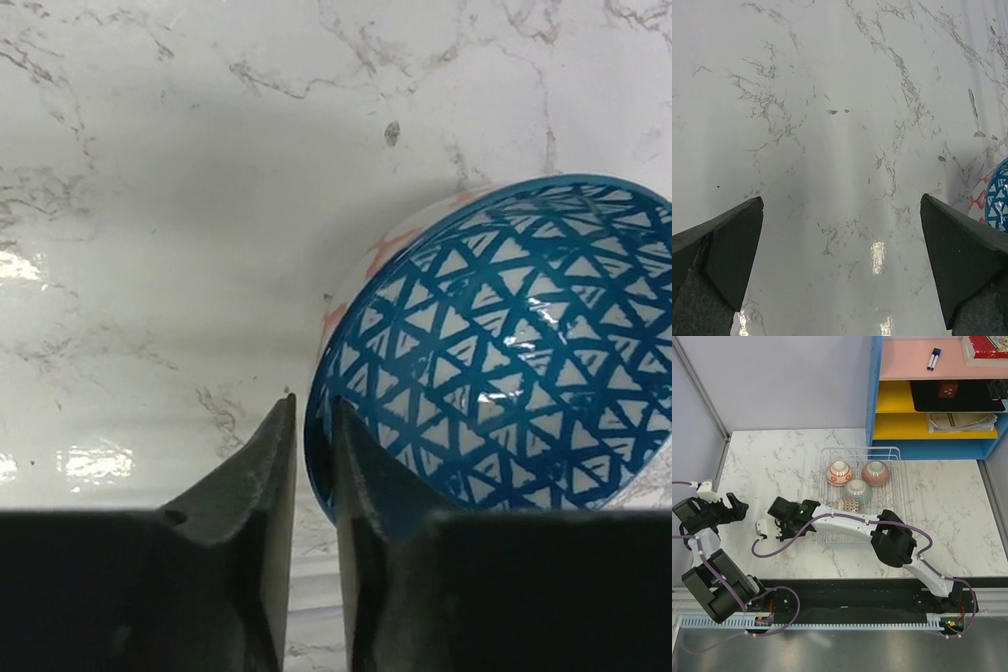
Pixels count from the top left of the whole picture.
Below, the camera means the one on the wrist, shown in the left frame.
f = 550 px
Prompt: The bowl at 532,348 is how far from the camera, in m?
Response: 0.20m

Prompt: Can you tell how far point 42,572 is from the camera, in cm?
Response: 3cm

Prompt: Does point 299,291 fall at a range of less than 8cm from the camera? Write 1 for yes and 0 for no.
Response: 0

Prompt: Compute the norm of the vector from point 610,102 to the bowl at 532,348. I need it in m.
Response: 0.09m

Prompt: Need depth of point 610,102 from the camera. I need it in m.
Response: 0.18m

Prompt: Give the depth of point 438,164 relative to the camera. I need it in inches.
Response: 7in

